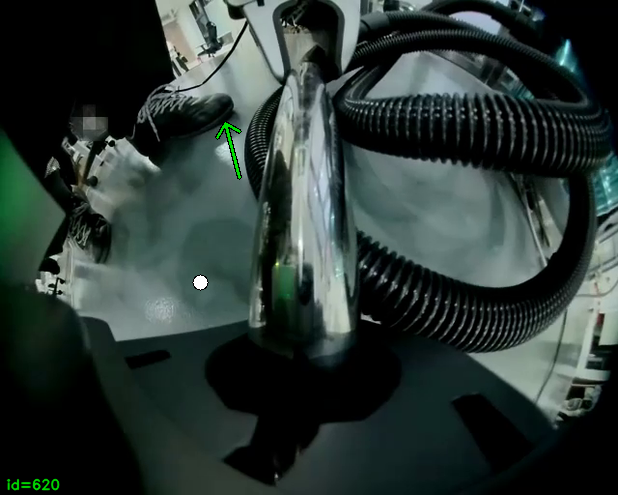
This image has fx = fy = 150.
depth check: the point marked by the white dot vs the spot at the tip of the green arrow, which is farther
spot at the tip of the green arrow
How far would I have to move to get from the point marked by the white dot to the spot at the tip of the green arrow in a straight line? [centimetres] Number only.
28.1
